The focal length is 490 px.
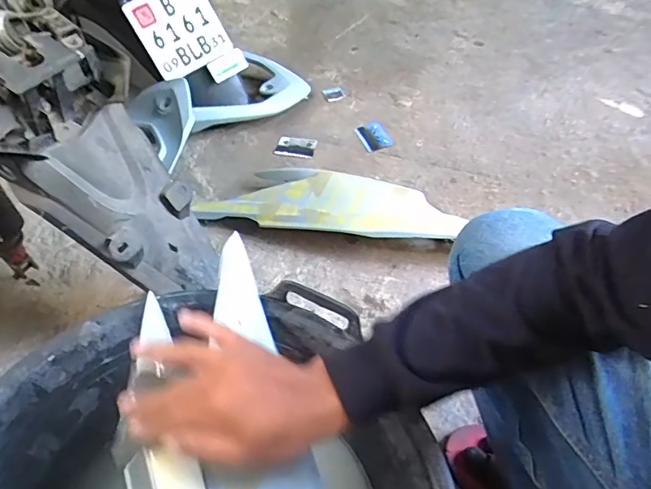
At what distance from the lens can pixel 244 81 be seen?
112.9 cm

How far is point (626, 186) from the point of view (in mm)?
986

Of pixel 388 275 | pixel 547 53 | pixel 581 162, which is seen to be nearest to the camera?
pixel 388 275

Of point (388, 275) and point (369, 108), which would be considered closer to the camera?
point (388, 275)

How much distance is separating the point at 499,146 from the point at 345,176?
395mm

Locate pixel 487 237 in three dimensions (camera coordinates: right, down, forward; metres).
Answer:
(0.152, -0.006, 0.456)

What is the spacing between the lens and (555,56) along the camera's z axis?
129.4cm

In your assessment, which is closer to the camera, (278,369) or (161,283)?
(278,369)

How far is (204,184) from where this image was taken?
101.4 cm

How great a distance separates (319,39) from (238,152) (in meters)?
0.48

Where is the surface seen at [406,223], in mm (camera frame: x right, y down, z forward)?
(143, -36, 852)

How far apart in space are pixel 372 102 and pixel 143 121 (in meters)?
0.53

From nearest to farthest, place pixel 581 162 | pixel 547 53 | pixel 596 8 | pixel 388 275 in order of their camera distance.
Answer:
1. pixel 388 275
2. pixel 581 162
3. pixel 547 53
4. pixel 596 8

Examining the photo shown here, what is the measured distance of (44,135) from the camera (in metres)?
0.58

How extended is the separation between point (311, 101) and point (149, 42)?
14.93 inches

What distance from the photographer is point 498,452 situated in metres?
0.56

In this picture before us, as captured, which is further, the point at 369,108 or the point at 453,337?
the point at 369,108

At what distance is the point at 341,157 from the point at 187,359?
2.479 ft

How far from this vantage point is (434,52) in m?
1.27

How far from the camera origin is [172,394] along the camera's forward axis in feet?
1.17

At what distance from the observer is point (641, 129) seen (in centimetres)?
110.2

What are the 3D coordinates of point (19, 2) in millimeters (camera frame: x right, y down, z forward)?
(-373, -295, 593)

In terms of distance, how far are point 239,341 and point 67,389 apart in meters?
0.26
